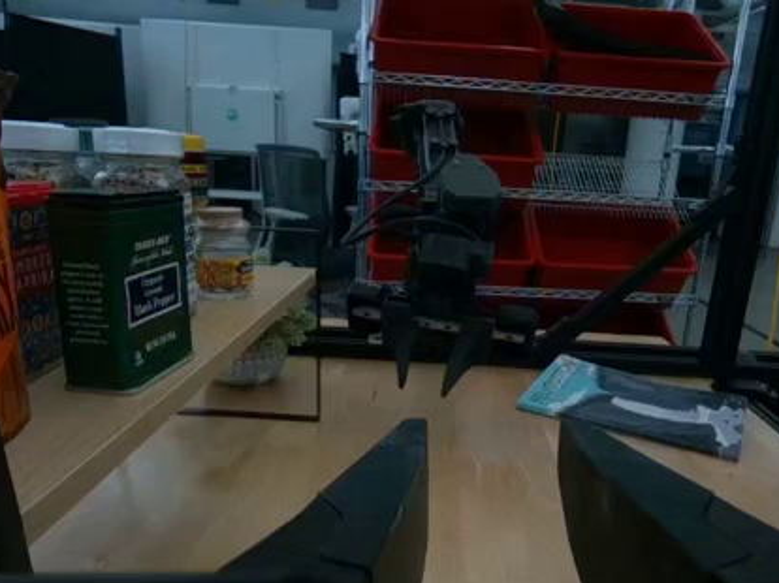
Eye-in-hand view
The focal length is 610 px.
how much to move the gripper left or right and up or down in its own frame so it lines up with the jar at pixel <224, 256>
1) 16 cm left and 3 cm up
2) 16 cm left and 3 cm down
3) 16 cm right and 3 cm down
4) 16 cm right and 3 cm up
2)
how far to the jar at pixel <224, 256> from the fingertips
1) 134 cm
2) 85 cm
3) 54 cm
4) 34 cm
4)
